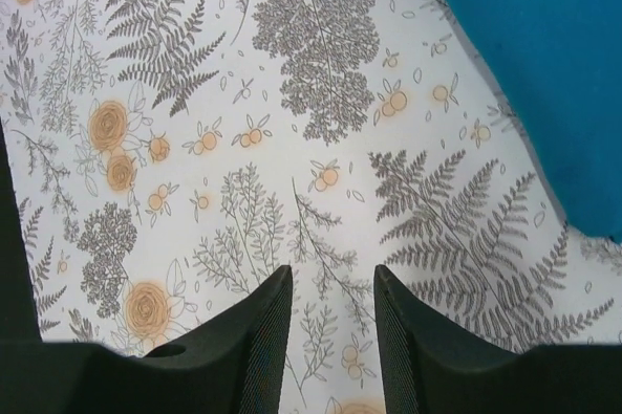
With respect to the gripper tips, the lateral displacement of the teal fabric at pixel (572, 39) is 5 inches to the right.
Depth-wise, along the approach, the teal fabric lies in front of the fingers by 4 inches.
